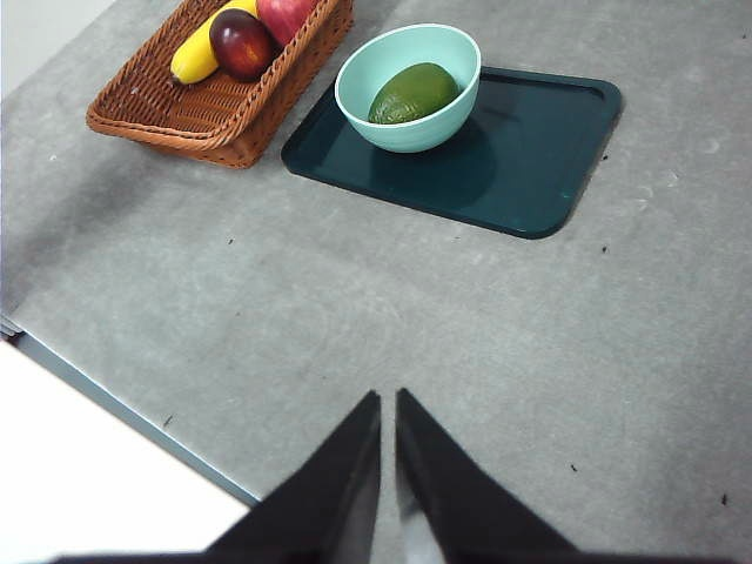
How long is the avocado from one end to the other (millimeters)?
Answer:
74
